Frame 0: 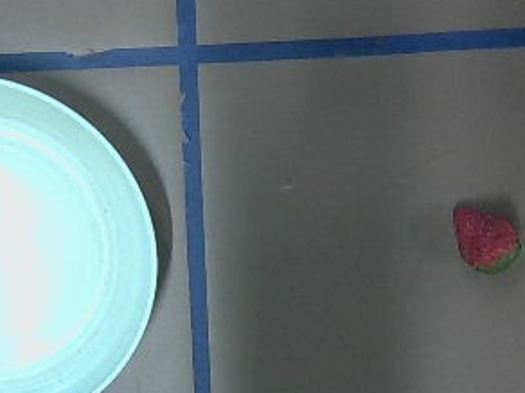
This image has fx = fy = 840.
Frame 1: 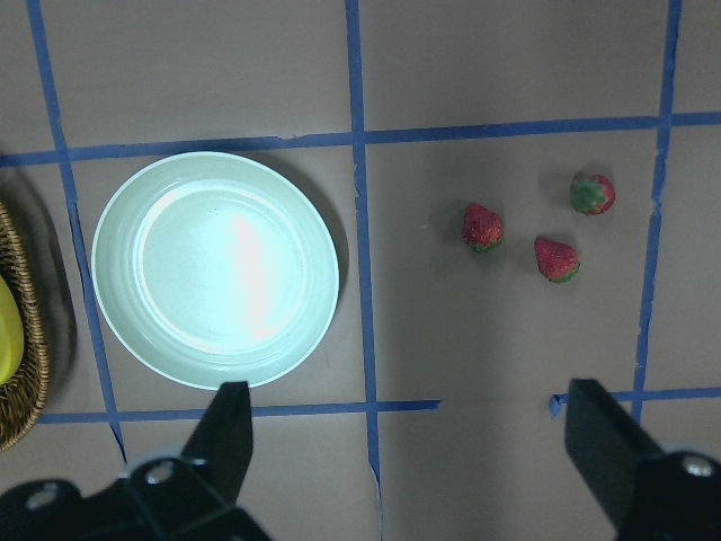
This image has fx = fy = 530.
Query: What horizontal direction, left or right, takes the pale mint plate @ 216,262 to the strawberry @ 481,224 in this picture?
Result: Right
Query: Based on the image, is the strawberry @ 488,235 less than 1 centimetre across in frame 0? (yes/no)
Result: No
